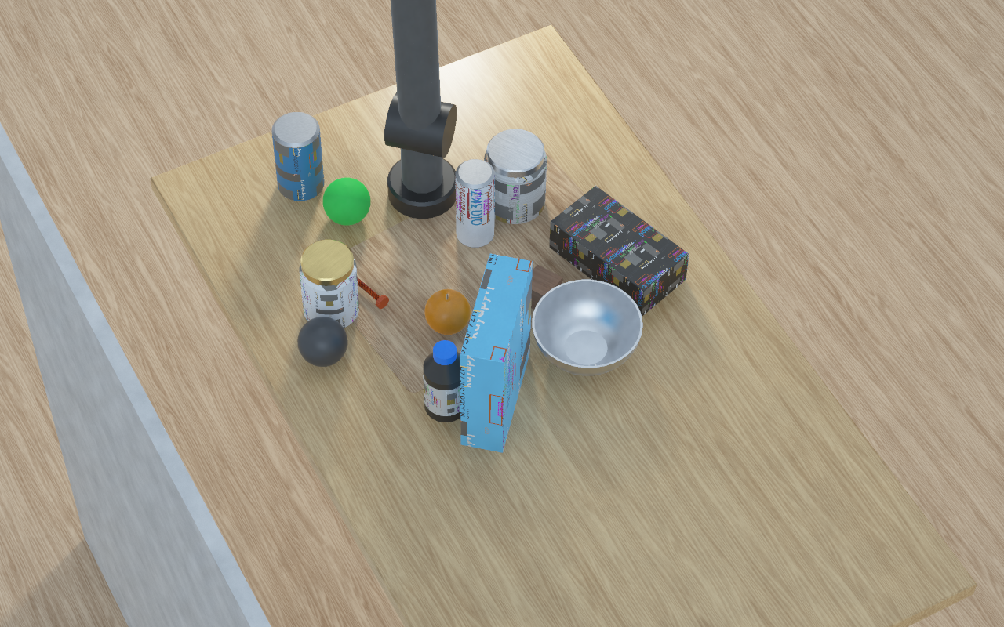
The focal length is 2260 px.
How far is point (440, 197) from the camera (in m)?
3.139
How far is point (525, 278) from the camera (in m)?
2.844
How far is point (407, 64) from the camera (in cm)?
292.7
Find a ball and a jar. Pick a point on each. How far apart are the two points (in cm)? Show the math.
Ball: at (346, 201), depth ≈ 310.3 cm
Jar: at (518, 175), depth ≈ 307.1 cm
Difference in the image plane ≈ 23.8 cm
Depth difference = 310.3 - 307.1 = 3.2 cm
Distance = sqrt(difference in the image plane^2 + depth difference^2) = sqrt(23.8^2 + 3.2^2) = 24.0 cm
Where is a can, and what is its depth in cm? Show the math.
Pixel: (474, 203)
Opposite edges: (456, 203), (494, 203)
Size in pixels = 494 - 456 = 38 px
Actual size ≈ 5.2 cm
Depth = focal length * actual size / size in pixels = 2260 * 5.2 / 38 = 309.3 cm
